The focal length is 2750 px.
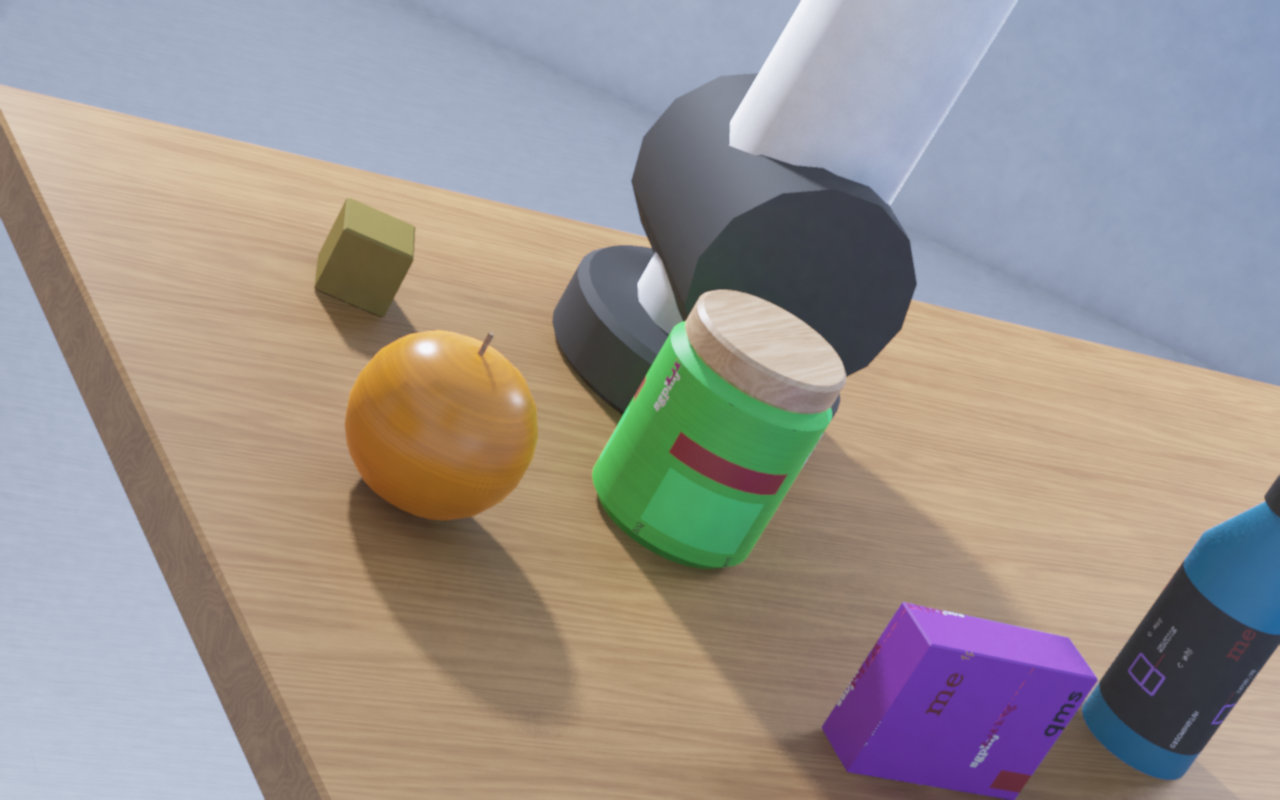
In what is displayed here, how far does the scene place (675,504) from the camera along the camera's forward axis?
114.8 cm

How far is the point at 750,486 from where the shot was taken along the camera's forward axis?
1.146 metres

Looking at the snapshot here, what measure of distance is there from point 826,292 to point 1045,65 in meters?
3.194

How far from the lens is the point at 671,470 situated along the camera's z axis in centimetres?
114.5

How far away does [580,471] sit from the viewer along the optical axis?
3.921 ft

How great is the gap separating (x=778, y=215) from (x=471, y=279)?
172mm

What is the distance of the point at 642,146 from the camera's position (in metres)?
1.310

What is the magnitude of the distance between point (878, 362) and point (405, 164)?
230.1 cm

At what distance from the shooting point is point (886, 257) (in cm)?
123.6

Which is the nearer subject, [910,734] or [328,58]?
[910,734]

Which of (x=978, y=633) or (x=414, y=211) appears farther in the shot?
(x=414, y=211)

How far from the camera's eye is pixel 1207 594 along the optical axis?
1.182m

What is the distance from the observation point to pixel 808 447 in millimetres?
1152

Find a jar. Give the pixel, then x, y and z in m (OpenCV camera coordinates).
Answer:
(718, 430), at (0.032, 0.013, 1.133)

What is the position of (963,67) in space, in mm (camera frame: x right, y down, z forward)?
(144, -148, 1219)

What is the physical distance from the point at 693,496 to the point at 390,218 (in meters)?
0.202

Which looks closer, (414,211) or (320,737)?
(320,737)

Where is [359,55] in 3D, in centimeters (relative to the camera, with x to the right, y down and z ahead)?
(-40.4, -49.6, 395.6)
